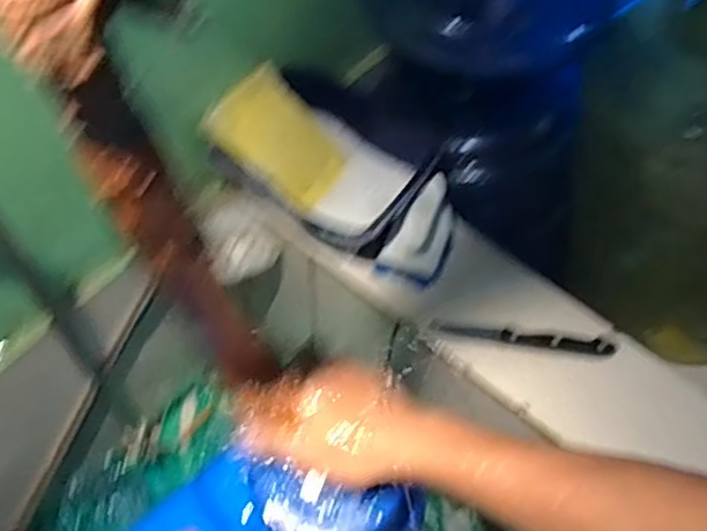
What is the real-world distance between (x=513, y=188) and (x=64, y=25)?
764 millimetres

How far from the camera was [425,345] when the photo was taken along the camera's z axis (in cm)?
67.0

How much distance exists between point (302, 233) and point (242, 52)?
19.5 cm

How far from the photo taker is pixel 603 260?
0.881 meters

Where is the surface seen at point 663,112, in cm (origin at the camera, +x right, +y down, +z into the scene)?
(29.7, -14.7, 64.8)

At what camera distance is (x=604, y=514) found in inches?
15.58

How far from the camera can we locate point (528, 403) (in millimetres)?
633

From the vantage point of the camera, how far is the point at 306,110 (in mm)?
712

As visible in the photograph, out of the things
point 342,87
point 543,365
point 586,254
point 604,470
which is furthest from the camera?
point 586,254

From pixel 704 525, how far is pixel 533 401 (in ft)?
0.886

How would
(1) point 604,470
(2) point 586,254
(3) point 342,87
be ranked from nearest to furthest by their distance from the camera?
1. (1) point 604,470
2. (3) point 342,87
3. (2) point 586,254

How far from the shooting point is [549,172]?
0.858 metres

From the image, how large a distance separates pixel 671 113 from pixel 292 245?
15.69 inches

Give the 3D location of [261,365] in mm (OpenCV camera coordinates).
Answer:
(-65, 70, 476)

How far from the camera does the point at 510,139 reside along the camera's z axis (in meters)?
0.850

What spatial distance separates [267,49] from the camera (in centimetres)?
69.6

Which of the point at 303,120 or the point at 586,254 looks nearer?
the point at 303,120

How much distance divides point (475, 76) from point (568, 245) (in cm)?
32.0

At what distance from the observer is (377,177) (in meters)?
0.731

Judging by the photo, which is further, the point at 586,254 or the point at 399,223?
the point at 586,254

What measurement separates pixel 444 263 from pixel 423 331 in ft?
0.251

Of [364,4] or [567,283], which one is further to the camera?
[567,283]

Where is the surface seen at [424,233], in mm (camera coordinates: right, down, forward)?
(70, -31, 662)
